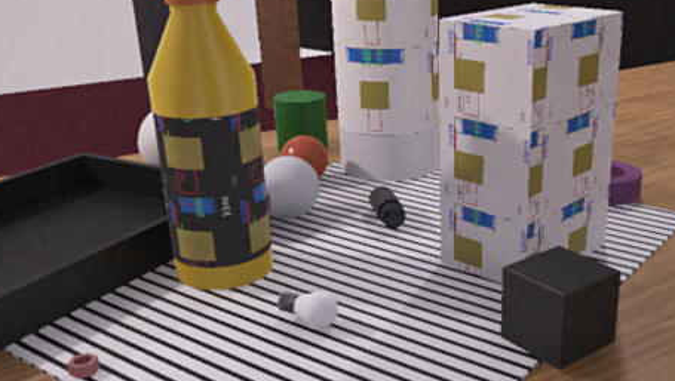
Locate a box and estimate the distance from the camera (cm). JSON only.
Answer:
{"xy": [525, 132], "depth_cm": 43.8}

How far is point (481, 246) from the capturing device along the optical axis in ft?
1.596

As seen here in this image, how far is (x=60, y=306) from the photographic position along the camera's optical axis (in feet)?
1.565

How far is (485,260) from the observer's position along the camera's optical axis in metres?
0.487

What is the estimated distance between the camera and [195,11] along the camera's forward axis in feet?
1.516

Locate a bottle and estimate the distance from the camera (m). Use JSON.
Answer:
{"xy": [209, 143], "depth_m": 0.470}

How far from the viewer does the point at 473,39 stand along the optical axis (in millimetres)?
449

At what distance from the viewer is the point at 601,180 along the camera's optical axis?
0.504 m

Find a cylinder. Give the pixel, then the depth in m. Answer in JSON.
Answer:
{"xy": [300, 116], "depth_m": 0.751}

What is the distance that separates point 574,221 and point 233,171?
0.702 ft

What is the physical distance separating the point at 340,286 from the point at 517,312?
127 mm

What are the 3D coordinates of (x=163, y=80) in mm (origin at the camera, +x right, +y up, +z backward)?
(-96, 61, -464)

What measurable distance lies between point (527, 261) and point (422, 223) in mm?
178

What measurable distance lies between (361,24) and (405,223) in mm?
168

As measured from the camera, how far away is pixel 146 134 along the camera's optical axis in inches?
26.73

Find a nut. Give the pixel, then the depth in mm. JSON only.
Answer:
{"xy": [83, 365], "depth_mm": 414}

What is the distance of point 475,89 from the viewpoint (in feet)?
1.502

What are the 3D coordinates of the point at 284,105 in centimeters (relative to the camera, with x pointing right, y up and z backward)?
(-4.8, 7.8, -75.2)
